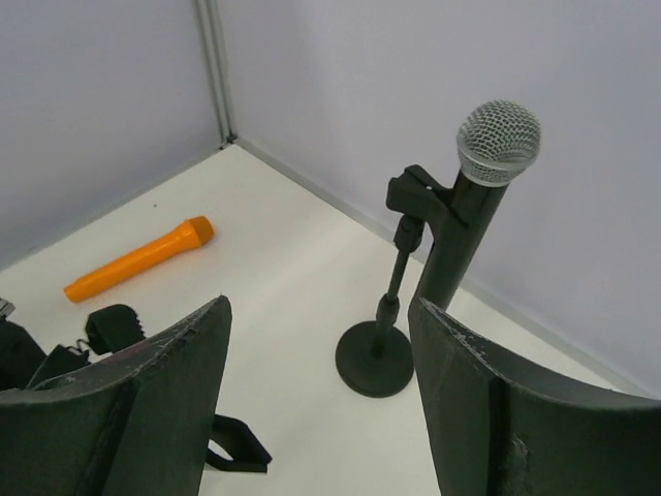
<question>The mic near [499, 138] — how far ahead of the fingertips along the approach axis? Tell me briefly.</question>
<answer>Around 13.0 centimeters to go.</answer>
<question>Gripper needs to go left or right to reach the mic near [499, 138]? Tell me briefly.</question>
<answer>That's right.</answer>
